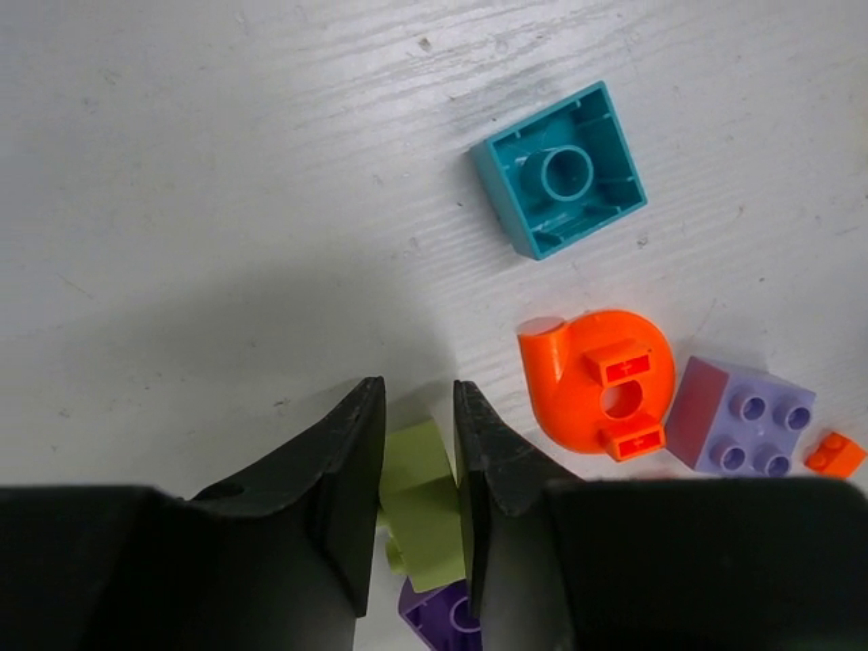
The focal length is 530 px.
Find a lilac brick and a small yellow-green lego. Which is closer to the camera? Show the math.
Lilac brick: at (745, 414), depth: about 15.6 cm
Small yellow-green lego: at (422, 506), depth: about 13.0 cm
Compare the depths: 13.0 < 15.6
Closer to the camera: small yellow-green lego
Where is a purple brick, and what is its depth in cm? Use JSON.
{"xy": [441, 620], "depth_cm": 15.5}
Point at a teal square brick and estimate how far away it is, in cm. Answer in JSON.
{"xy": [559, 168], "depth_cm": 13.4}
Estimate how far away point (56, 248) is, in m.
0.133
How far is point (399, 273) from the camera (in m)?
0.148
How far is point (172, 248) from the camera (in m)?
0.138
